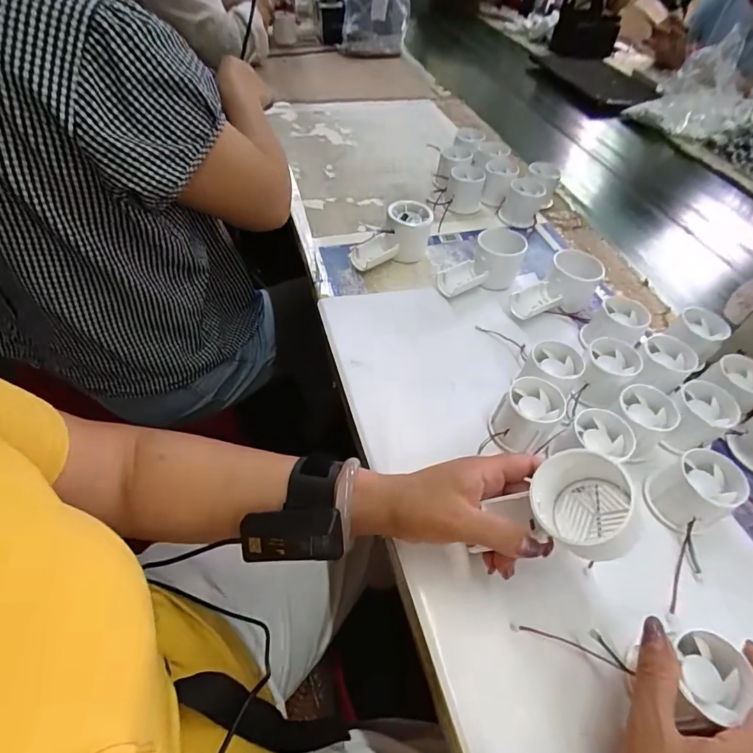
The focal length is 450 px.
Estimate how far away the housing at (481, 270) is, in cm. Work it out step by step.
Opposite edges: (447, 298), (517, 231)
True span ~ 11.7 cm
Apparent span = sqrt((517 - 447)**2 + (298 - 231)**2) = 97 px
Depth = focal length * true span / apparent span = 450 * 11.7 / 97 = 54.3 cm
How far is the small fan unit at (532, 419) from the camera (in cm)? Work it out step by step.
Opposite edges: (548, 382), (506, 451)
True span ~ 7.6 cm
Apparent span = sqrt((548 - 506)**2 + (451 - 382)**2) = 81 px
Depth = focal length * true span / apparent span = 450 * 7.6 / 81 = 42.2 cm
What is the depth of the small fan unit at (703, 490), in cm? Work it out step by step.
Opposite edges: (655, 517), (736, 464)
True span ~ 8.1 cm
Apparent span = sqrt((736 - 655)**2 + (517 - 464)**2) = 97 px
Depth = focal length * true span / apparent span = 450 * 8.1 / 97 = 37.6 cm
